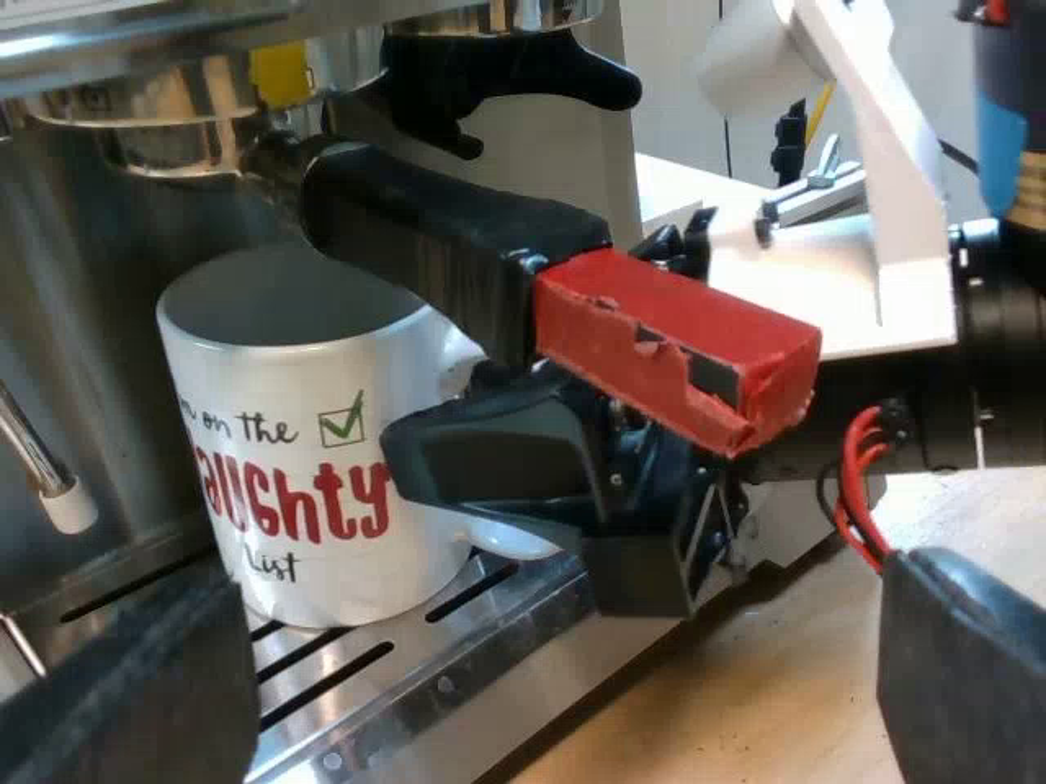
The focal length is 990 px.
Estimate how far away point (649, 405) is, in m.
0.168
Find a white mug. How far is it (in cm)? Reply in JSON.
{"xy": [296, 351], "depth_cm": 26.1}
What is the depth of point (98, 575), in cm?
32.8
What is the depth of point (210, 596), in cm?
11.0
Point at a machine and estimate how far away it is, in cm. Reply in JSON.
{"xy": [219, 90], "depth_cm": 20.0}
